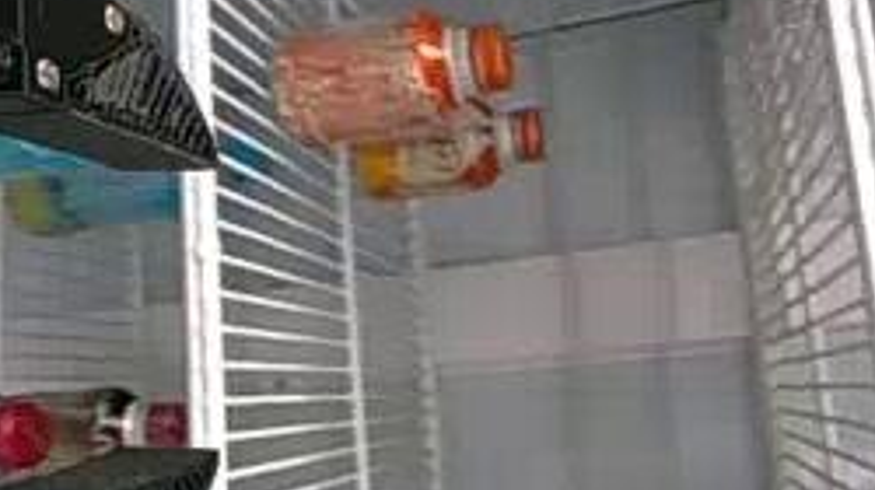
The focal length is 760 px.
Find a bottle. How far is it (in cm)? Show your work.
Pixel: (376, 82)
Endpoints: (277, 103), (510, 56)
Apparent size = √((510 - 277)² + (103 - 56)²) = 238 px
Physical size ≈ 13.0 cm
Depth = focal length · physical size / apparent size = 760 · 13.0 / 238 = 41.5 cm
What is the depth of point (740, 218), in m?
0.62
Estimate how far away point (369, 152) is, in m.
0.53
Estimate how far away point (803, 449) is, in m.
0.54
